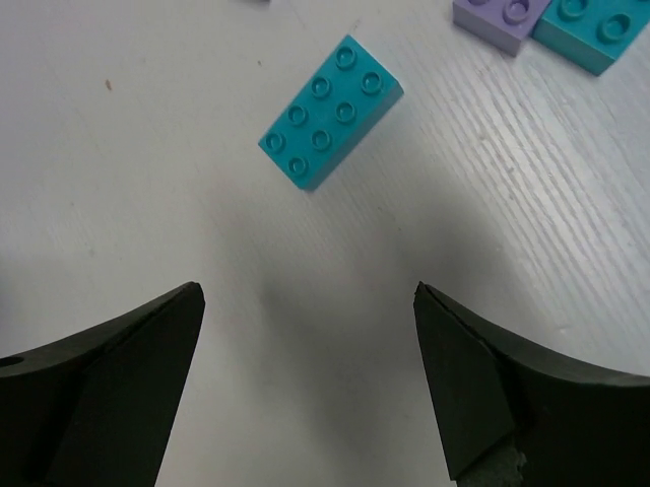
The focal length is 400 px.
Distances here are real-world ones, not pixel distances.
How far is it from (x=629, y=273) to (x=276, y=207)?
0.161 m

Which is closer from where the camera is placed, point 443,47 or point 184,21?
point 443,47

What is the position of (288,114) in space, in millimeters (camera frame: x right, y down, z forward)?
(-16, -61, 179)

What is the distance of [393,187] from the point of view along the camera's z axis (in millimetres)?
189

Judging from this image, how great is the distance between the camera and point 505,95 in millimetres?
169

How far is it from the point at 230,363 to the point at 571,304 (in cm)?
17.8

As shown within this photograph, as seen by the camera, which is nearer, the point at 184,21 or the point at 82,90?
the point at 184,21

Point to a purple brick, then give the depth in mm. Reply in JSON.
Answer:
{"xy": [498, 18], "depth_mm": 150}

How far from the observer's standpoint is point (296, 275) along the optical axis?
211 millimetres

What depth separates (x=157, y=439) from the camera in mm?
111

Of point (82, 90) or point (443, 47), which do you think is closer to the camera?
point (443, 47)

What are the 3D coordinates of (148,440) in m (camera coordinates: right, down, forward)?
(-0.047, 0.051, 0.105)

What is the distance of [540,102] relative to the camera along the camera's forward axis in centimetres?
16.5

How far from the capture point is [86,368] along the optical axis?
7.7 cm

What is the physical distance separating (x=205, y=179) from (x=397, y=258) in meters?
0.115

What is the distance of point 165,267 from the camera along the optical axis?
0.783ft

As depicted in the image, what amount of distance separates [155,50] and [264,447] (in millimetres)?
237

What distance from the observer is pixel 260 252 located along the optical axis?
0.710 ft

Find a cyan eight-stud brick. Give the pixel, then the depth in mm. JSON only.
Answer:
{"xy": [330, 113], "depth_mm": 175}
